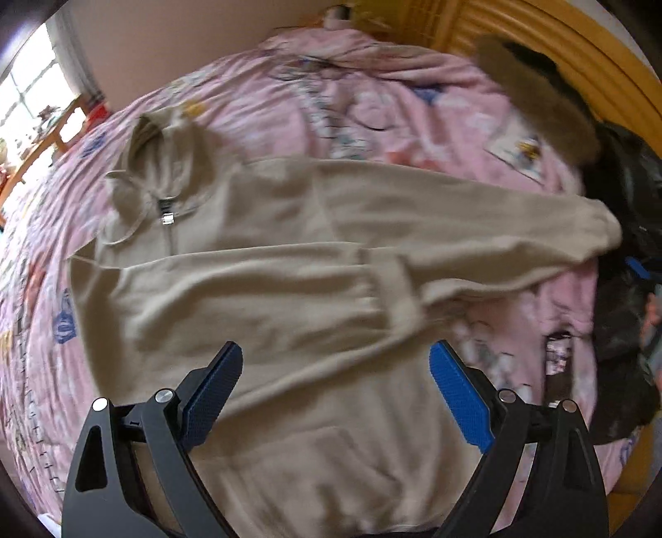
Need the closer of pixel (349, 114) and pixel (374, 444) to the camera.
Should be pixel (374, 444).

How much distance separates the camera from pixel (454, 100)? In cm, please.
Depth: 42.8 centimeters.

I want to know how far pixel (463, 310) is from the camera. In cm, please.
Estimated at 31.1 centimeters.

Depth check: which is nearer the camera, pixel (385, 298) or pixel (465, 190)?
Pixel (385, 298), I think.

